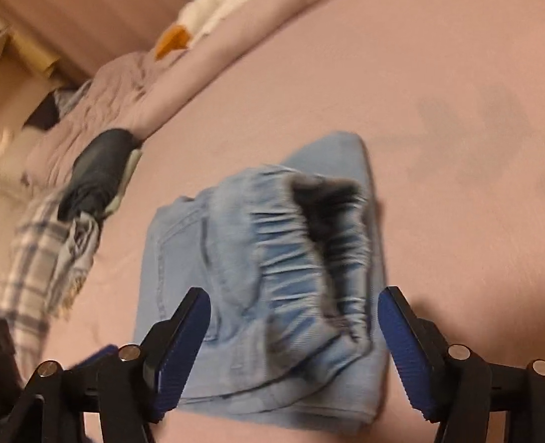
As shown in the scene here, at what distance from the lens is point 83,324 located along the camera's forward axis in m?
0.431

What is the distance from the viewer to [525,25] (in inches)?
5.60

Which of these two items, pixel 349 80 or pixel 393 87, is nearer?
pixel 393 87

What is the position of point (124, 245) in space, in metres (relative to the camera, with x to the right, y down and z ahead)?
(-0.234, 0.038, 0.447)

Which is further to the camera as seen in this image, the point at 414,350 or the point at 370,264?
the point at 370,264

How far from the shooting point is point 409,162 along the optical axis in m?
0.171

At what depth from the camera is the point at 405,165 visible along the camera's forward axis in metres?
0.172

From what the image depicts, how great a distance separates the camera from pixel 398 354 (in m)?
0.087

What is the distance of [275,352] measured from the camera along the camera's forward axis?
0.432 ft

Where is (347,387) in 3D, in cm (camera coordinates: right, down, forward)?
(3.2, 7.5, 12.2)

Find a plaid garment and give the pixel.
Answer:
[33, 254]

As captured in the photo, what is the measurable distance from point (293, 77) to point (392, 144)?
0.678 feet

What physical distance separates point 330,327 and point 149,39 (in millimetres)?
1559

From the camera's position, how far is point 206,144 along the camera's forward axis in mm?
414

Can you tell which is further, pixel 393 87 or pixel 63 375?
pixel 393 87

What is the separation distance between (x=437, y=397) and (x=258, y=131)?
311 mm

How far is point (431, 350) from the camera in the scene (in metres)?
0.072

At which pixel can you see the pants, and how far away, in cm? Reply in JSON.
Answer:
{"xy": [279, 270], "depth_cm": 14.2}

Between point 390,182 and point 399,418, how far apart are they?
0.131 meters
